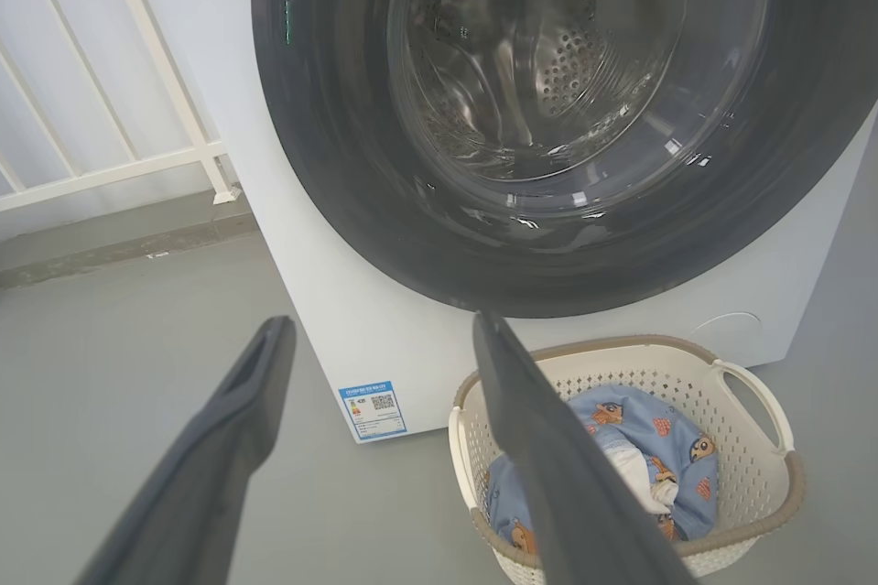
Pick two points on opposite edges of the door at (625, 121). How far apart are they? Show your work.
Actual size ≈ 45.0 cm
Opposite edges: (273, 121), (862, 121)
Apparent size = 862 - 273 = 589 px
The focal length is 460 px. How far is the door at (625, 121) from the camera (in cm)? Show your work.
Depth = focal length * actual size / apparent size = 460 * 45.0 / 589 = 35.1 cm
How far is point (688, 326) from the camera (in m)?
0.506
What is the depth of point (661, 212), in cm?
39.4
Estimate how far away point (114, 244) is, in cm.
111.2
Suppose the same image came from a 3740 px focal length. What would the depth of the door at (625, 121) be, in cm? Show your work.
Depth = focal length * actual size / apparent size = 3740 * 45.0 / 589 = 285.7 cm
